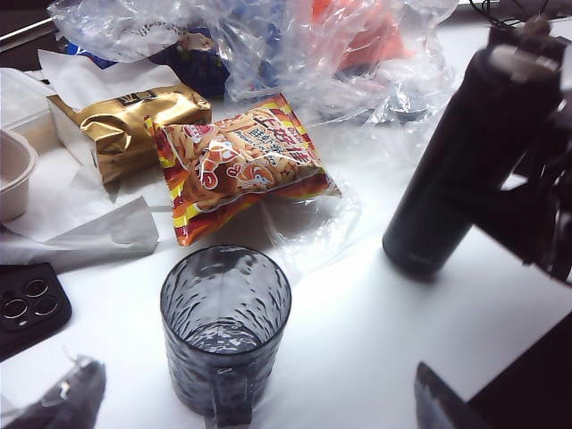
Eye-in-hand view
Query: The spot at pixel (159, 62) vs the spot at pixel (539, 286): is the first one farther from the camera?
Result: yes
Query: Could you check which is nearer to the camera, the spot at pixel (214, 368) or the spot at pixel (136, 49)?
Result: the spot at pixel (214, 368)
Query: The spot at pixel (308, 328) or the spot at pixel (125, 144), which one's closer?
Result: the spot at pixel (308, 328)
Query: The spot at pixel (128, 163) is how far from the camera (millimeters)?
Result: 406 mm
